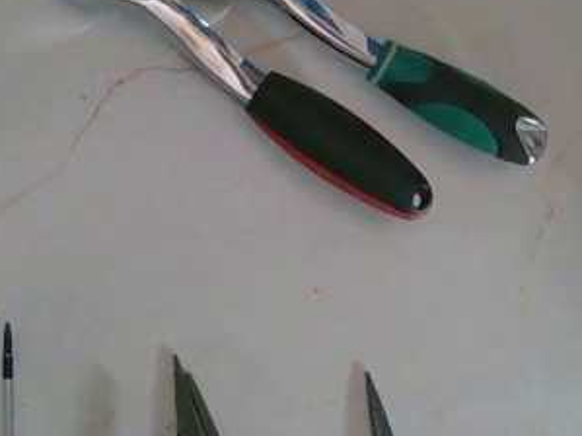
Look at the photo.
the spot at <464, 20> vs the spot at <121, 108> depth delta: 37 mm
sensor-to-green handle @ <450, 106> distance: 254 mm
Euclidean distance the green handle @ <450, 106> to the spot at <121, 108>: 108 mm
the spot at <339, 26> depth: 256 mm
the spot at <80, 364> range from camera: 228 mm
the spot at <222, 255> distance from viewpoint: 243 mm
